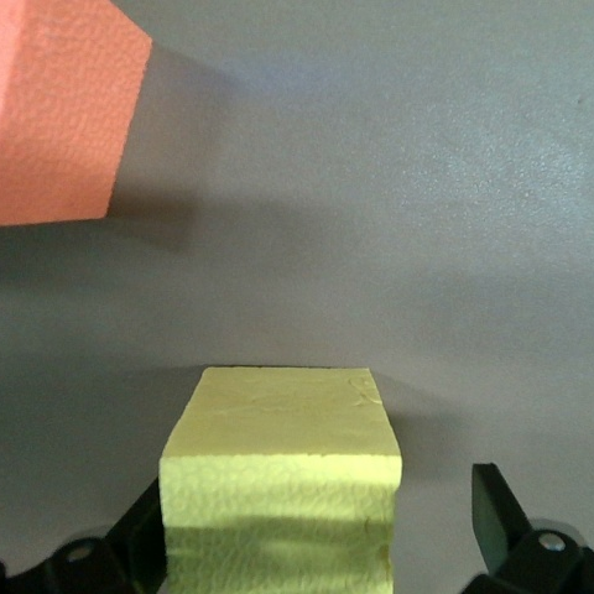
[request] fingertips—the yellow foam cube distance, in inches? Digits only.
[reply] 2.3
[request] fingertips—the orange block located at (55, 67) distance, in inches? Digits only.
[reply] 5.5
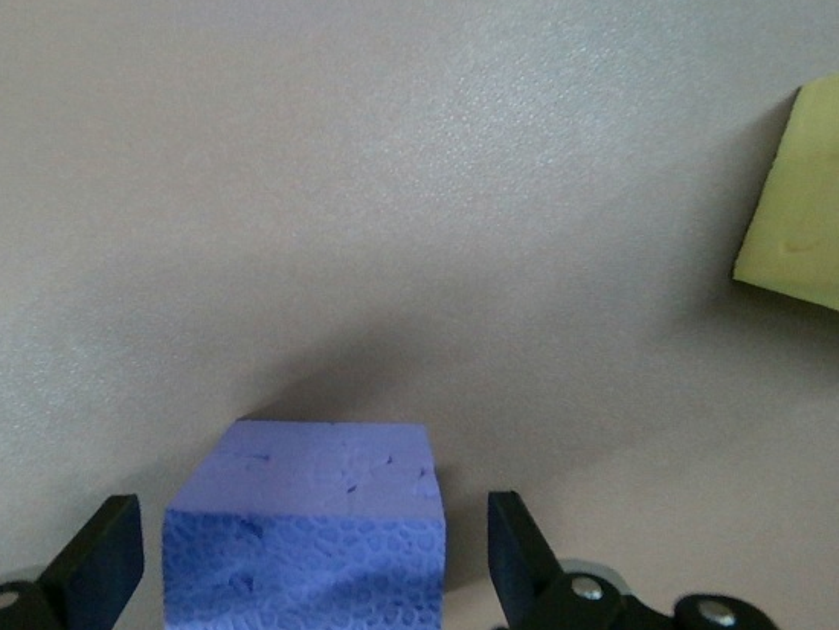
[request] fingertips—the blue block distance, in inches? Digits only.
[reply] 1.7
